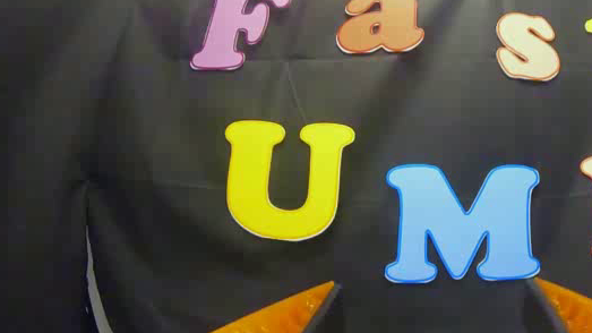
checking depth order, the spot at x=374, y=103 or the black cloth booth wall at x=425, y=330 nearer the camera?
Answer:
Pretty sure it's the black cloth booth wall at x=425, y=330.
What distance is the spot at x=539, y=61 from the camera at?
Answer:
The camera is 81.2cm from the spot at x=539, y=61.
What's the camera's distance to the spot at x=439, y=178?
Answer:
Somewhere near 80.0cm.
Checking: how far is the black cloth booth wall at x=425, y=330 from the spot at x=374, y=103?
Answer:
64.2cm
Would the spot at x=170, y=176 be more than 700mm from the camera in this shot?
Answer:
Yep.
